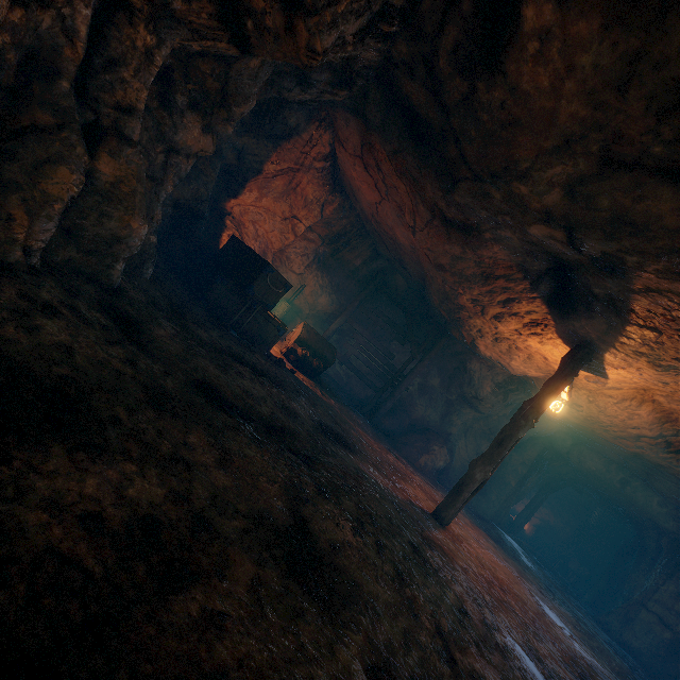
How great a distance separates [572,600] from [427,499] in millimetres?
9896

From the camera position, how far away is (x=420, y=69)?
4.37 m

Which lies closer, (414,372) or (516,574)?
(516,574)

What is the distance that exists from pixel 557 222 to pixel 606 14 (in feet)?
7.83

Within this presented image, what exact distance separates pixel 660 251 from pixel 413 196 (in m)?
4.32

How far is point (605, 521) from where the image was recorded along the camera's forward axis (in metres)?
20.5

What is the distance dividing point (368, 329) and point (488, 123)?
31.6ft

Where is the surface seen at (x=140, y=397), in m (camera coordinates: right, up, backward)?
(-1.52, -0.44, -2.60)

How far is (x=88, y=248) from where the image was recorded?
149 inches

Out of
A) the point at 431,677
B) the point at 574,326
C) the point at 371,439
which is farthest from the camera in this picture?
the point at 371,439

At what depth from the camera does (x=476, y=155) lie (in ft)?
14.9

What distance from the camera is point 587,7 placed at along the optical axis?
277 centimetres

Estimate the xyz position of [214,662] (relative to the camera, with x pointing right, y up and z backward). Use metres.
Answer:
(-0.48, -1.24, -1.31)

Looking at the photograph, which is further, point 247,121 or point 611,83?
point 247,121

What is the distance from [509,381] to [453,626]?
10.8m

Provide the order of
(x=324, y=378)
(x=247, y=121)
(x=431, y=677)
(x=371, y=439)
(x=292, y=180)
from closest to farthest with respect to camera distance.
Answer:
(x=431, y=677), (x=247, y=121), (x=371, y=439), (x=292, y=180), (x=324, y=378)

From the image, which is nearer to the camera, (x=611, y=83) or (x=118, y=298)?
(x=611, y=83)

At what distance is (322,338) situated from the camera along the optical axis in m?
11.0

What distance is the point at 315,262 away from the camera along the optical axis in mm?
13234

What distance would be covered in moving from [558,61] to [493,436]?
1369 cm

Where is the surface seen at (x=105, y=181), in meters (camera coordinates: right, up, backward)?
(-2.51, 1.70, -3.65)

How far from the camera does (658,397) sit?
7.91 meters

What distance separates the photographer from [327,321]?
574 inches
